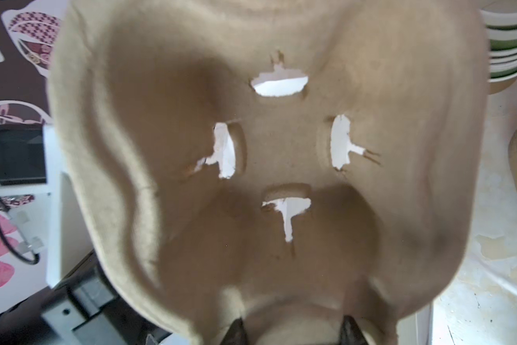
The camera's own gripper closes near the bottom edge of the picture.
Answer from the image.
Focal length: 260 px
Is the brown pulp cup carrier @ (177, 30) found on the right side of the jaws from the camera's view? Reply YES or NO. NO
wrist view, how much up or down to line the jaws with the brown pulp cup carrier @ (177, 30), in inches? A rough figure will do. For the arm to point straight at the brown pulp cup carrier @ (177, 30), its up/down shift in the gripper's own frame is 4 inches up.
